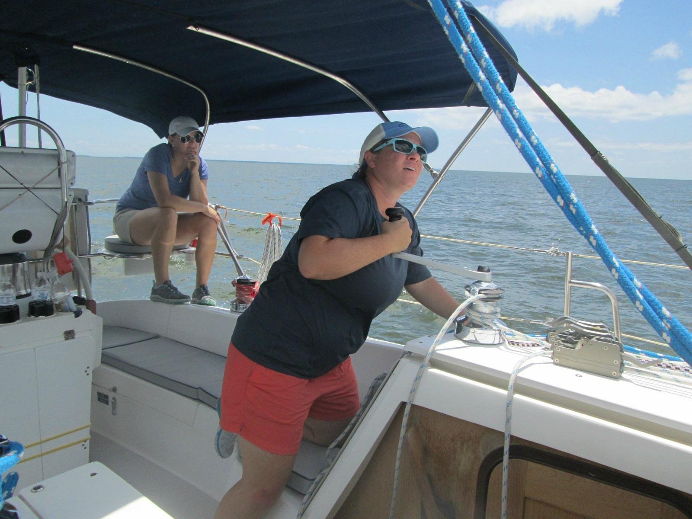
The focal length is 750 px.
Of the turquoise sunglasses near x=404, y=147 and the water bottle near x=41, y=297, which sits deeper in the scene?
water bottle
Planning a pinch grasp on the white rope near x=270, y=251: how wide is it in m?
0.10
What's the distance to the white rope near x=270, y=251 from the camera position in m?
4.48
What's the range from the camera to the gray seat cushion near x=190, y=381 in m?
3.12
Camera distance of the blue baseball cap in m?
2.45
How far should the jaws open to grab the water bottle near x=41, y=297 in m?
0.07
